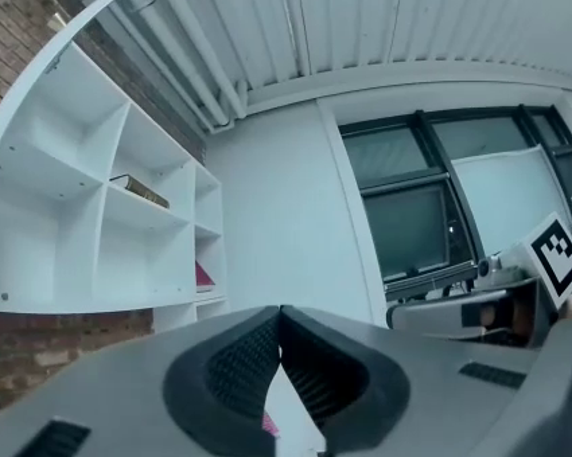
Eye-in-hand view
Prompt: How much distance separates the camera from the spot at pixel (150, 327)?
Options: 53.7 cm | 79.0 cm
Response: 79.0 cm

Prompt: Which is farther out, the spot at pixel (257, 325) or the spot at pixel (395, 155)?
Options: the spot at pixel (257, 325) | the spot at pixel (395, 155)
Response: the spot at pixel (395, 155)

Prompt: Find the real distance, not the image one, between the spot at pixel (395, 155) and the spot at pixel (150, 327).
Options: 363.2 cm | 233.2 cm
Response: 233.2 cm

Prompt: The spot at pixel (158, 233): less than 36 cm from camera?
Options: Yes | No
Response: No

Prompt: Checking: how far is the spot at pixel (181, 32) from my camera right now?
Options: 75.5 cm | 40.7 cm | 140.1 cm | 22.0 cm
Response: 75.5 cm

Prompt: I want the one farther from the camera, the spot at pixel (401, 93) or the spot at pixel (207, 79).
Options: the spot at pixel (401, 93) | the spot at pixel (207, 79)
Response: the spot at pixel (401, 93)

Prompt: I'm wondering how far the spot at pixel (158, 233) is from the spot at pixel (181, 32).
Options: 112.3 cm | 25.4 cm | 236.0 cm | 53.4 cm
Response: 112.3 cm

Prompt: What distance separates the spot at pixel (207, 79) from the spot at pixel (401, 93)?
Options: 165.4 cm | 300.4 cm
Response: 165.4 cm

